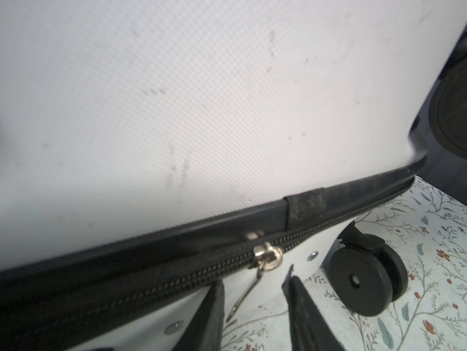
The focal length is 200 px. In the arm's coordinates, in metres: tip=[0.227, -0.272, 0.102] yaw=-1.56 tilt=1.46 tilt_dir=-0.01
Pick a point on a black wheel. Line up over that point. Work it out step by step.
Black wheel: pixel (359, 277)
Going straight down, the gripper lands at: (254, 289)
Error right in the picture ≈ 0.111 m
Error up in the picture ≈ 0.051 m
Picture right, in the arm's axes = (cos(yaw), sin(yaw)) = (cos(-1.56), sin(-1.56)) = (0.011, -1.000)
Picture up, in the arm's axes = (-sin(yaw), cos(yaw)) = (1.000, 0.011)
Move = error right · picture right + error up · picture up = 0.111 · (0.011, -1.000) + 0.051 · (1.000, 0.011) = (0.052, -0.110) m
Target = tip + move = (0.227, -0.272) + (0.052, -0.110) = (0.279, -0.382) m
Length of the move = √(0.052² + (-0.110)²) = 0.122 m
Lined up already (within 0.02 m)? 0.122 ≥ 0.02, so no
